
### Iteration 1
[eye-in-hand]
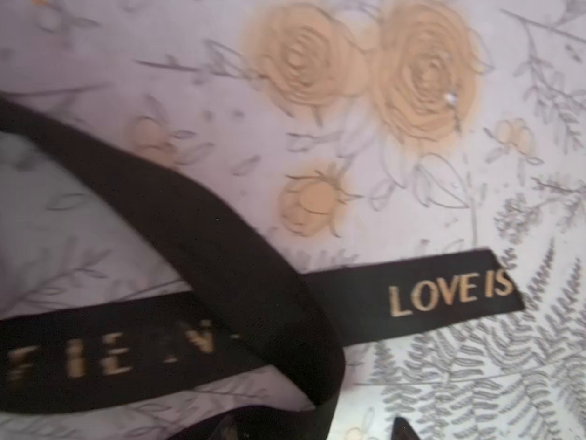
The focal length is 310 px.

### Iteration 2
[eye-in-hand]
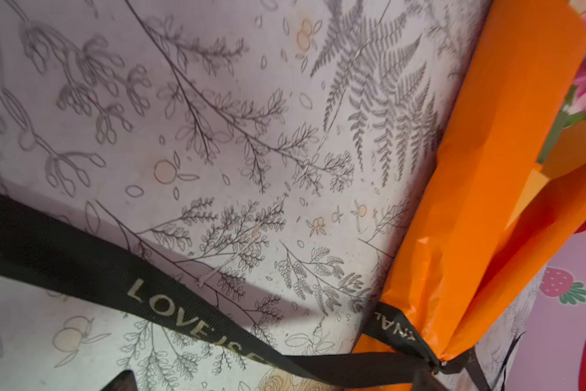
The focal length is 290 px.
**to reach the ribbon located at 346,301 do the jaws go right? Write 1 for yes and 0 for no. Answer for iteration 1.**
1

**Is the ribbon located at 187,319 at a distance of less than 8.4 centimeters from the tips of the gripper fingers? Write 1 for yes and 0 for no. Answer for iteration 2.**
1

